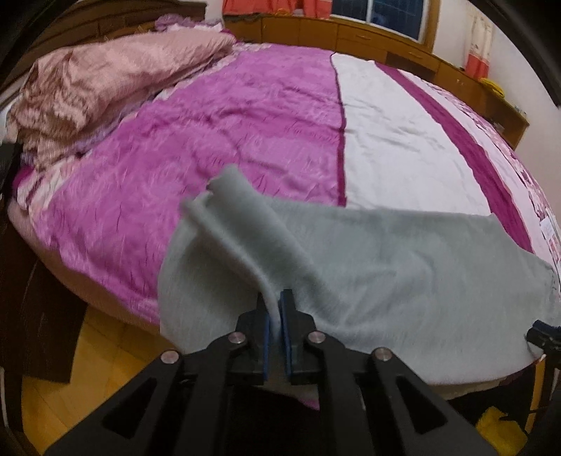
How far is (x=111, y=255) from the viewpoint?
152mm

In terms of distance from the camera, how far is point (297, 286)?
13.2 cm

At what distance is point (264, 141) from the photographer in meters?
0.240

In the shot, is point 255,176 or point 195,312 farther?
point 255,176

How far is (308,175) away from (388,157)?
13.9 cm

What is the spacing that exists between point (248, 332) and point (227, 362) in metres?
0.021

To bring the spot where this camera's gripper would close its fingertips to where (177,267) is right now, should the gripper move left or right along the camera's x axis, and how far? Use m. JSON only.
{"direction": "left", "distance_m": 0.065}

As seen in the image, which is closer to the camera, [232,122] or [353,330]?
[353,330]

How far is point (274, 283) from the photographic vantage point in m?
0.131

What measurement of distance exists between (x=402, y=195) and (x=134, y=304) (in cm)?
29.0

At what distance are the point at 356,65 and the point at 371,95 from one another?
524mm

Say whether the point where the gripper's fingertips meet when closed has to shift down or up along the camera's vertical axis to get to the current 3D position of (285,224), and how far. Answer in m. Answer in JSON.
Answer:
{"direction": "up", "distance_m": 0.046}

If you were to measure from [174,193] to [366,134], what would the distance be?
0.940ft

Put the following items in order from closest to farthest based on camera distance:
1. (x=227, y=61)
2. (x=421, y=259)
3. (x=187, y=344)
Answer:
1. (x=187, y=344)
2. (x=421, y=259)
3. (x=227, y=61)

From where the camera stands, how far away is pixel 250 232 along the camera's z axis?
0.139 m

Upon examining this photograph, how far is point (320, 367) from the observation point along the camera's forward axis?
63 mm

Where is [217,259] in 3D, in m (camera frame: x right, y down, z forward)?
(-0.035, 0.013, 0.136)

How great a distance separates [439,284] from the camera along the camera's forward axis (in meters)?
0.136

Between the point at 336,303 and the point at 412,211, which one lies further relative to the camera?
the point at 412,211

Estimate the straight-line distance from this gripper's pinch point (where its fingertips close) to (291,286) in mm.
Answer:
14

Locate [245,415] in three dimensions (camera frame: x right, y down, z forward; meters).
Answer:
(-0.018, 0.119, 0.109)

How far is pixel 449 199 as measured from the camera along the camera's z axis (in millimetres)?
213

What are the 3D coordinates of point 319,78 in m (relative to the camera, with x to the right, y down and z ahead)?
(0.132, -0.449, 0.467)

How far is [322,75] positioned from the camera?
48.6 cm

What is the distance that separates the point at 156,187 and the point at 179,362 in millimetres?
198

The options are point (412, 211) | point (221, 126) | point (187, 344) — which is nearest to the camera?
point (187, 344)

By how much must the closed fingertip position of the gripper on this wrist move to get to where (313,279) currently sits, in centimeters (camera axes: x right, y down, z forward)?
(2.7, -0.9, 0.2)
